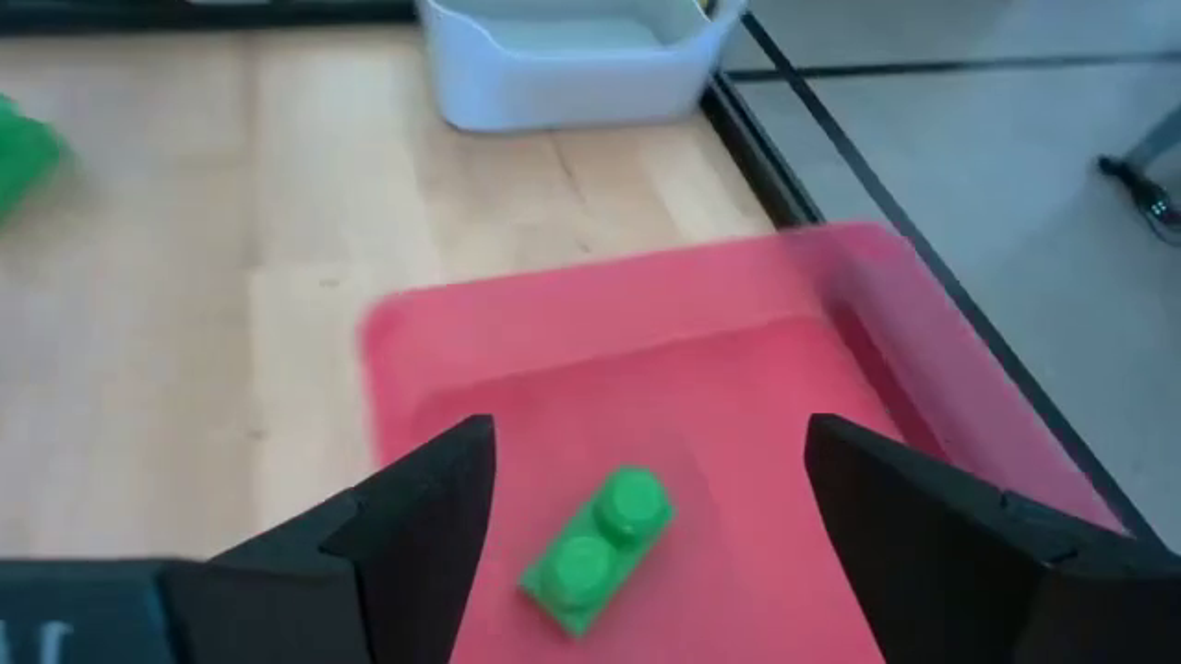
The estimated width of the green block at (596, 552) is 1.2in.
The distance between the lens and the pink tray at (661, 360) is 11.5in.
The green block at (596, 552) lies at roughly 8.1in from the camera.
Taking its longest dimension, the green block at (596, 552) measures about 2.4in.
